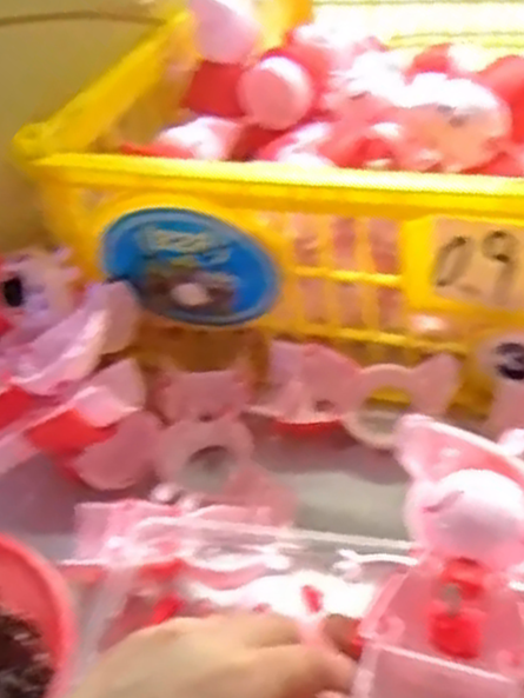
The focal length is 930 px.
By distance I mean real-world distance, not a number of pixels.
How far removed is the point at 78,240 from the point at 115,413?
0.110m

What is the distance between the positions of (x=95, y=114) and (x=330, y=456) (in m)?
0.252

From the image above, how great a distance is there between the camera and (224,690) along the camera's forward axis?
29.5 centimetres

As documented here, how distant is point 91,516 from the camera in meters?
0.453

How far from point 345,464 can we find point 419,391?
0.054 meters

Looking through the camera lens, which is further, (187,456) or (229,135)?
(229,135)

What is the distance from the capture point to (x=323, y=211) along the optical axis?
18.32 inches

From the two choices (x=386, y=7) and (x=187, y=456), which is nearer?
(x=187, y=456)

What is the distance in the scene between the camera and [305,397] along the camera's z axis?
509 mm

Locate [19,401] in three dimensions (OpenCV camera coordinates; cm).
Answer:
(-12.4, 2.7, 48.6)

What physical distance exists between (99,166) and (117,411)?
5.02 inches

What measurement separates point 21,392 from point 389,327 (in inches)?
7.67

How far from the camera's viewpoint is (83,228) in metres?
0.521

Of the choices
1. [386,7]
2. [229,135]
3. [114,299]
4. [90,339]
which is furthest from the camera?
[386,7]

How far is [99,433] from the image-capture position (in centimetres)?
47.9

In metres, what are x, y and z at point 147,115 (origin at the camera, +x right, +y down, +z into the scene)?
(-0.076, -0.156, 0.612)

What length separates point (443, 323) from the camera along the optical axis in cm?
49.0

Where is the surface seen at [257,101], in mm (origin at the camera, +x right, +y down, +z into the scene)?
(-3, -166, 613)

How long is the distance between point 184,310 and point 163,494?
11.6cm

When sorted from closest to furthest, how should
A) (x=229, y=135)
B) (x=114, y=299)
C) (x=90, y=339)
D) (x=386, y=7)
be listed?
(x=90, y=339) → (x=114, y=299) → (x=229, y=135) → (x=386, y=7)

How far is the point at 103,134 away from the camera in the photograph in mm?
560

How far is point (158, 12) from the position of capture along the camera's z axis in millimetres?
643
